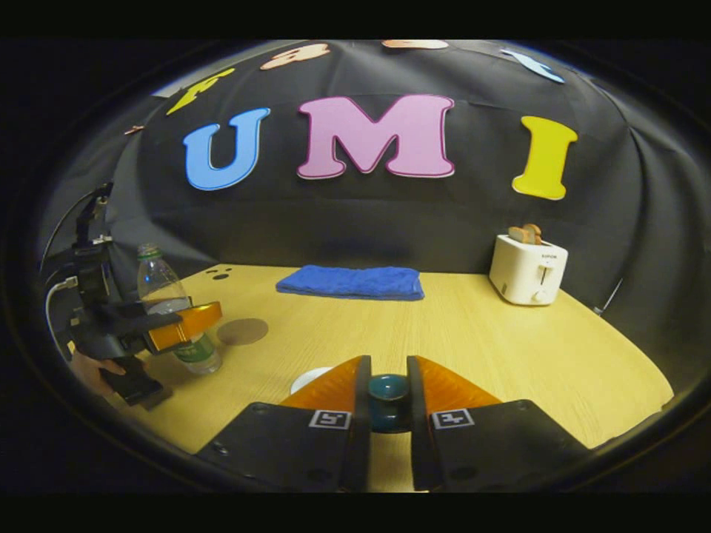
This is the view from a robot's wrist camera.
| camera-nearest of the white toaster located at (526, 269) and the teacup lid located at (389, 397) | The teacup lid |
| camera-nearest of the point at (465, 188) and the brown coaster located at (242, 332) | The brown coaster located at (242, 332) |
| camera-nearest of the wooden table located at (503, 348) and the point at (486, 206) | The wooden table located at (503, 348) |
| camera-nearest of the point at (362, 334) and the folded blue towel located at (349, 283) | The point at (362, 334) |
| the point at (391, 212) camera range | 542mm |
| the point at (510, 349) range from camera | 260mm |
